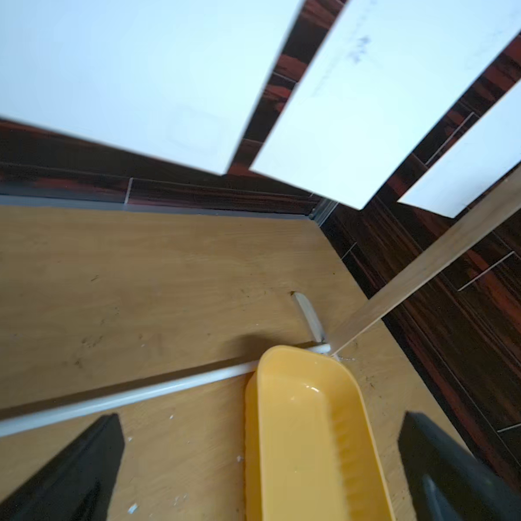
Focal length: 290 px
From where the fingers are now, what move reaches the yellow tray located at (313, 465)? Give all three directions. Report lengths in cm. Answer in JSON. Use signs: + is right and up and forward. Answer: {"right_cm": 7.3, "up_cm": -29.6, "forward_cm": 16.2}
